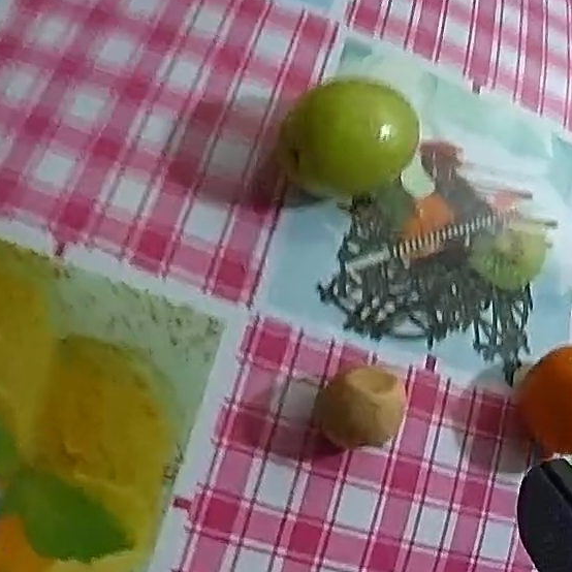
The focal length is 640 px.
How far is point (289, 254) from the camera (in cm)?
20.5
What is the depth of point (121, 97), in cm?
21.1
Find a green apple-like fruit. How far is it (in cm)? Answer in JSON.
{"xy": [348, 137], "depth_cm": 18.5}
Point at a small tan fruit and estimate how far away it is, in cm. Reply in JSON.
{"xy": [359, 403], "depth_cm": 17.2}
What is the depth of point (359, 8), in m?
0.245
